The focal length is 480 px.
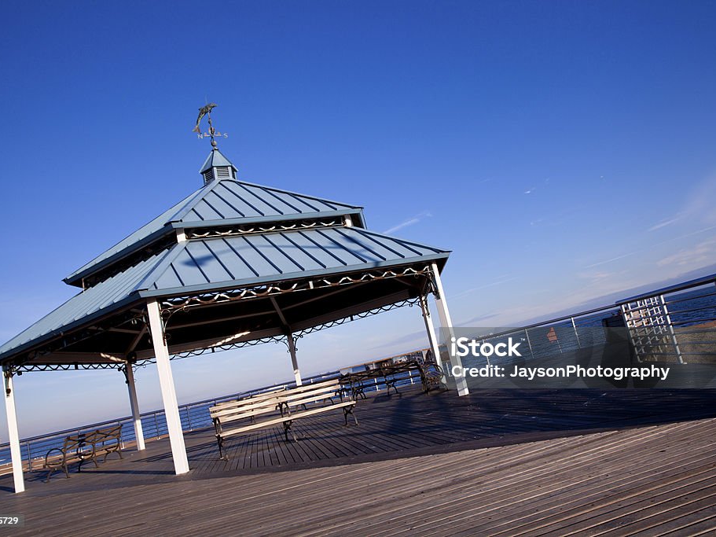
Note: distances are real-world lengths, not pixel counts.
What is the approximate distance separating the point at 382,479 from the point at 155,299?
543cm

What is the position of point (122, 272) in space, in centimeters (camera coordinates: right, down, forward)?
(-613, 11, 1249)

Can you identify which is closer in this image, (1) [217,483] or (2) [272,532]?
(2) [272,532]

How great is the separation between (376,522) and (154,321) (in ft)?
19.7

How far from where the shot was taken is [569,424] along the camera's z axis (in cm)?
560

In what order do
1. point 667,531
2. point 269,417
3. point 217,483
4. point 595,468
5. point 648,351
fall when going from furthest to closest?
point 269,417 → point 648,351 → point 217,483 → point 595,468 → point 667,531

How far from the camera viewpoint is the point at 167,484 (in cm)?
729

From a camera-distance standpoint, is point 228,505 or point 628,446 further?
point 228,505

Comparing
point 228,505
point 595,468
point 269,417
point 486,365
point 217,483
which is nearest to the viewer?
point 595,468

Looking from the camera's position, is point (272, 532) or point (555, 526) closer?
point (555, 526)

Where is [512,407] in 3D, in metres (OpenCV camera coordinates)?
(2.50, 2.25, 7.72)

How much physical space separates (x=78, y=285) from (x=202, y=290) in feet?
24.9

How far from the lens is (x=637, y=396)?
6.50 metres

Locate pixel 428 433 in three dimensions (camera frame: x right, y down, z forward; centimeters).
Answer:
(100, 234, 678)

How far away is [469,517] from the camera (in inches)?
134

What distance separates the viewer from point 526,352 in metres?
13.7

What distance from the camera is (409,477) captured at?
472cm

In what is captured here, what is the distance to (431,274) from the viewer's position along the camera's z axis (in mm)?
11092

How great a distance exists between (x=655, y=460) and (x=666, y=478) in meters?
0.44

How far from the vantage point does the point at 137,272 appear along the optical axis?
10.5 m

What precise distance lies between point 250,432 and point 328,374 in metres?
4.24

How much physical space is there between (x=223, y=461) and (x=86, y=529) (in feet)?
10.6

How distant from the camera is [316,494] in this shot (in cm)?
487
